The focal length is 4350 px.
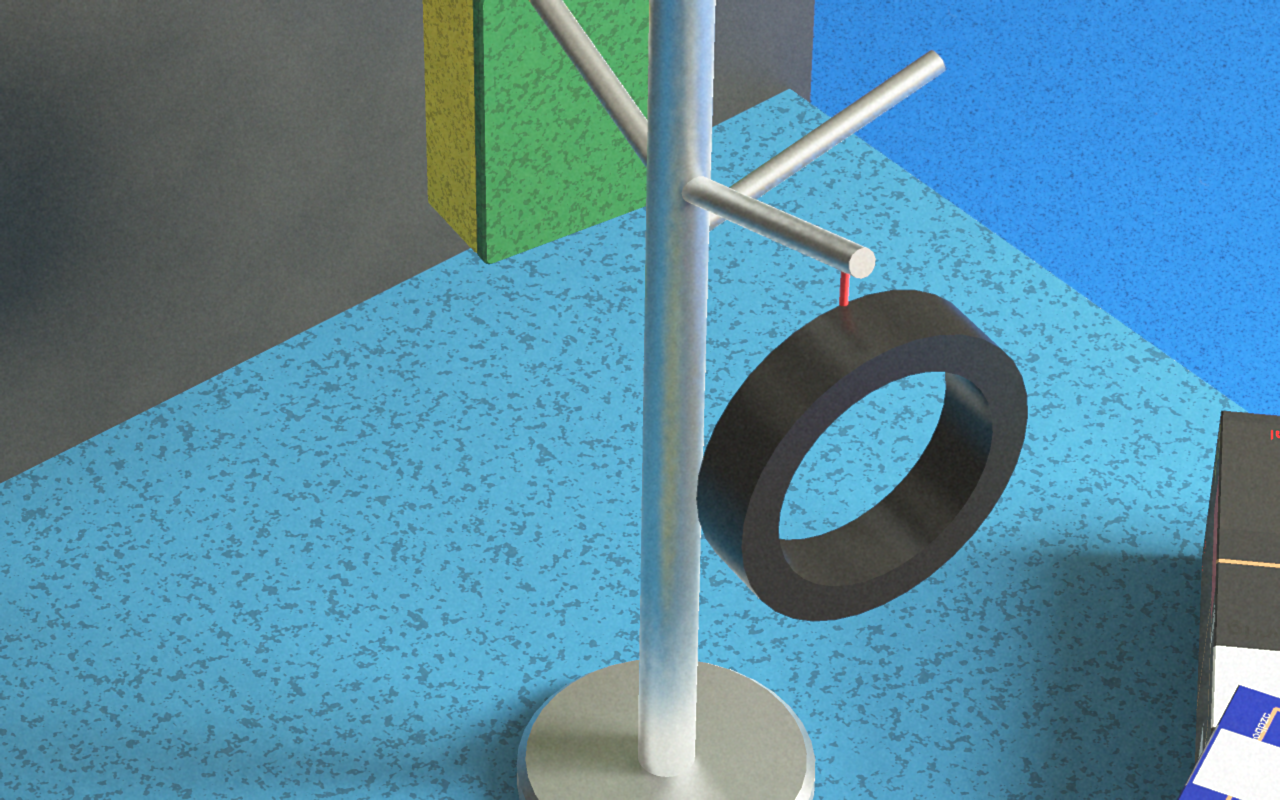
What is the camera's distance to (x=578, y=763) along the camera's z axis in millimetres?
1473

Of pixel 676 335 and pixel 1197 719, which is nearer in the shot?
pixel 676 335

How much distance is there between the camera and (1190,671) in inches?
60.23

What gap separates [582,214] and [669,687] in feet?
0.53

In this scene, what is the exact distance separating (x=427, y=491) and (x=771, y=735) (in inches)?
7.31

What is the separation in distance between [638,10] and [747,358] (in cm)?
26.3

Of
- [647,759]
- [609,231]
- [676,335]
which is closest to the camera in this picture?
[676,335]

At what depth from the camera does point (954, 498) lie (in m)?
1.30

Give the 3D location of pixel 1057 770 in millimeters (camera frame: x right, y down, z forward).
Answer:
(143, 127, 1492)

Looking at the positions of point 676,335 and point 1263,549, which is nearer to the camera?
point 676,335

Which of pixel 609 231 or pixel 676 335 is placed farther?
pixel 609 231

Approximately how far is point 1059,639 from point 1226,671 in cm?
12.1

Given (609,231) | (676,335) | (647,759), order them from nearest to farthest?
(676,335) → (647,759) → (609,231)

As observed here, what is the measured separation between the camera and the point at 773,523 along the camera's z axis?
4.106 feet

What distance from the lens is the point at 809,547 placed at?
4.265 ft

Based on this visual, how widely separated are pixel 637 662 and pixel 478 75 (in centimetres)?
22.9

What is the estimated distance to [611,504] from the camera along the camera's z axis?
1593mm

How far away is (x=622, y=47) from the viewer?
1428mm

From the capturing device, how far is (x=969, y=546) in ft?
5.18

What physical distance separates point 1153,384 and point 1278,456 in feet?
0.47

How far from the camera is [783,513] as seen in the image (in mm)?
1590

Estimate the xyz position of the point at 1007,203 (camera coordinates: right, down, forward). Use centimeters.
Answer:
(23.3, -12.4, 275.4)

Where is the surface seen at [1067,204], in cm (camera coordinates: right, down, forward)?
(27.1, -12.4, 275.4)
